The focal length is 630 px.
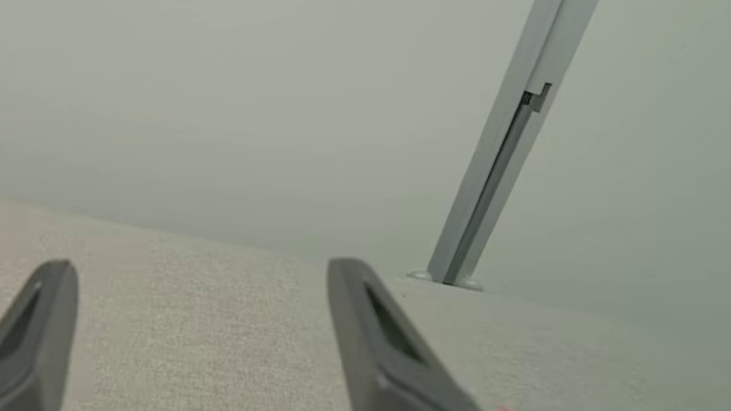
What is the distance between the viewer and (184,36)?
0.68m

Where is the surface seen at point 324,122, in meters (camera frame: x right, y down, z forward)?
(-0.049, -0.098, 0.754)

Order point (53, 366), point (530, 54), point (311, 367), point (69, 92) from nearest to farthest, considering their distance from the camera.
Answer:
point (53, 366), point (311, 367), point (69, 92), point (530, 54)

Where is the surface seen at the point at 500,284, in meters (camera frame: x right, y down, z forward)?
(0.174, 0.107, 0.902)

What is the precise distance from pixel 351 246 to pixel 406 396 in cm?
74.8

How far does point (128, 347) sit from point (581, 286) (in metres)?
0.72

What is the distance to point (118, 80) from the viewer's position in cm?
68.3

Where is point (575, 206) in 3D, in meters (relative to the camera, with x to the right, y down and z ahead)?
(0.255, 0.002, 0.870)

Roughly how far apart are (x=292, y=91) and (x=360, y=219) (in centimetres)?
18.6

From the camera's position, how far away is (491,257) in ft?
2.90

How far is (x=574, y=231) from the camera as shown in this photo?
0.89 metres

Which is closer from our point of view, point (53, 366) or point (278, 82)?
point (53, 366)

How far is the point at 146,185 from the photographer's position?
737mm

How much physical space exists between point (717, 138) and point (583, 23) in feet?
0.76

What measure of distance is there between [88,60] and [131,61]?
0.159ft

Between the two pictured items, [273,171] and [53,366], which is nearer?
[53,366]

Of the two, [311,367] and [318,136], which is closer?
[311,367]

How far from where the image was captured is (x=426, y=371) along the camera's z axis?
8.2 cm

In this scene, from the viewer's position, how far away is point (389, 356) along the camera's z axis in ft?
0.27

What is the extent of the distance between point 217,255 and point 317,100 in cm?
32.9

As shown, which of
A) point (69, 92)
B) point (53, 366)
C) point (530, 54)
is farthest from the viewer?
point (530, 54)

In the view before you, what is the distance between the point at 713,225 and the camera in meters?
0.91

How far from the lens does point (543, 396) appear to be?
1.342ft
